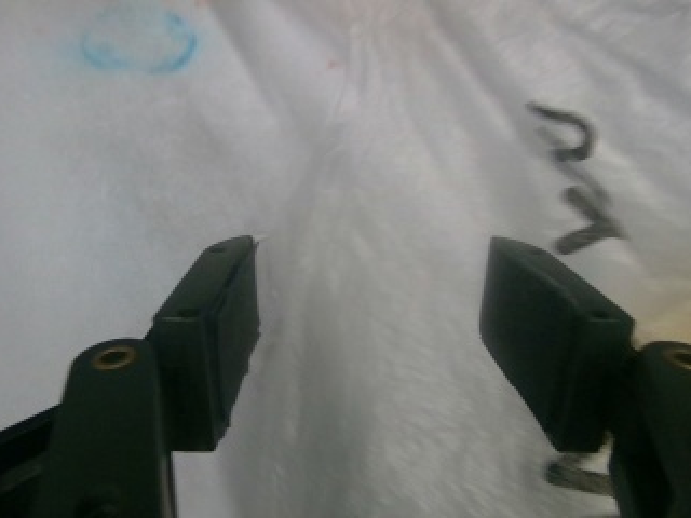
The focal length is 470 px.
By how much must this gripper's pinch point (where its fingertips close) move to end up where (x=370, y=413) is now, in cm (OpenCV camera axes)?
(0.2, 4.2, 3.3)

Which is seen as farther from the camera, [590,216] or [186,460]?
[590,216]

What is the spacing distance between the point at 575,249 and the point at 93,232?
0.588 feet

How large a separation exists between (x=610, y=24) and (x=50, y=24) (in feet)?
0.922

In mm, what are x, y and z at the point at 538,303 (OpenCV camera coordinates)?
(35, 8, 86)

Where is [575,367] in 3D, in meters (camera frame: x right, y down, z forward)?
(0.037, 0.017, 0.076)

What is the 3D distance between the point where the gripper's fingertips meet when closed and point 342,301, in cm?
5.0

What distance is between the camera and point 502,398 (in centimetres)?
15.4

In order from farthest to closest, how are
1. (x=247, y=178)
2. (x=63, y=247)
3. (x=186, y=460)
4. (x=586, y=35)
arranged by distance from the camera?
(x=586, y=35) → (x=247, y=178) → (x=63, y=247) → (x=186, y=460)

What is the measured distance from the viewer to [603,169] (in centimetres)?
20.7

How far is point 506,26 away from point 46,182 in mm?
227

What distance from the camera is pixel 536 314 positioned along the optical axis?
86 mm

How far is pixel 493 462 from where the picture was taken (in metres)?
0.145

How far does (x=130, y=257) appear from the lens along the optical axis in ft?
0.517

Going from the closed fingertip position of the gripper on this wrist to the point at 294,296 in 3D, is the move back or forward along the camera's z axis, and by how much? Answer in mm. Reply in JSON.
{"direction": "forward", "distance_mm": 47}

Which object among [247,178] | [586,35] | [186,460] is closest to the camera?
[186,460]

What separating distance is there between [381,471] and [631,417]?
0.085 m

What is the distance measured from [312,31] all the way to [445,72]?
0.066 meters

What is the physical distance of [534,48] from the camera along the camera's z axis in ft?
0.785

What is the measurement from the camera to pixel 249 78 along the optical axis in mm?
203

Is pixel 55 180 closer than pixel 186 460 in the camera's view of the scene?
No

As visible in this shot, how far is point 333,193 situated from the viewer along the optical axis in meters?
0.181

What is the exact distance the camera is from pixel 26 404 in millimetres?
133

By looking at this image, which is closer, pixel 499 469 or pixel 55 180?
pixel 499 469

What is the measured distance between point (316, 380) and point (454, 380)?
4.5 centimetres

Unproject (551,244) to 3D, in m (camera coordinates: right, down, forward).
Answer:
(0.081, -0.006, 0.185)

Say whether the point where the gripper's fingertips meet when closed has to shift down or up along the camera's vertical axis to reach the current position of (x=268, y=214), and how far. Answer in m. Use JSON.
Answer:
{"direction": "up", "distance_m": 0.023}
